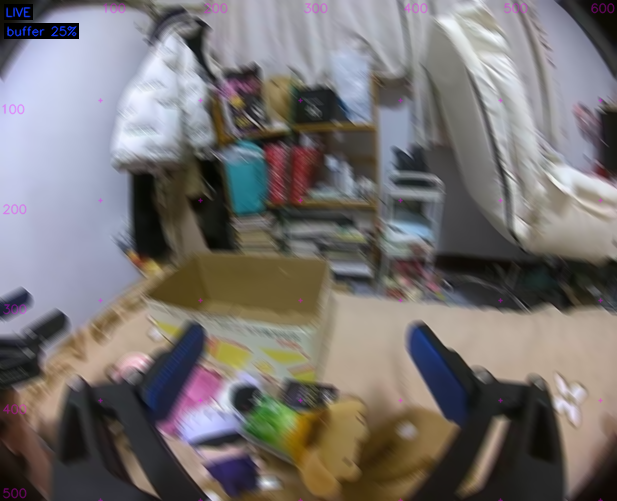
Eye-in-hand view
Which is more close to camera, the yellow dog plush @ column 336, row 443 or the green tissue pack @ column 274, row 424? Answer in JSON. {"answer": "yellow dog plush"}
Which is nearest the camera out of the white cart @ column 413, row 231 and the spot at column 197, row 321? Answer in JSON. {"answer": "spot at column 197, row 321"}
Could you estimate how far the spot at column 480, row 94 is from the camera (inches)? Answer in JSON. {"answer_in": 14.4}
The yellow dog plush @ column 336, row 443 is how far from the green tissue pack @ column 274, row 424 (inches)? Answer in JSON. {"answer_in": 2.6}
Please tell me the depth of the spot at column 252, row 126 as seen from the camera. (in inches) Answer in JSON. {"answer_in": 36.3}
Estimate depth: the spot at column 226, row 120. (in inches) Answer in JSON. {"answer_in": 34.7}
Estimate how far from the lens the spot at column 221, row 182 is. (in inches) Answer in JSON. {"answer_in": 46.6}
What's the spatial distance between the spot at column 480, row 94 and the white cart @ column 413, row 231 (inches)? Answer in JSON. {"answer_in": 21.7}
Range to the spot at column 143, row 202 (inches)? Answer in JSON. {"answer_in": 35.1}
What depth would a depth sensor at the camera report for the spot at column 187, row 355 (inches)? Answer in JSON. {"answer_in": 3.1}
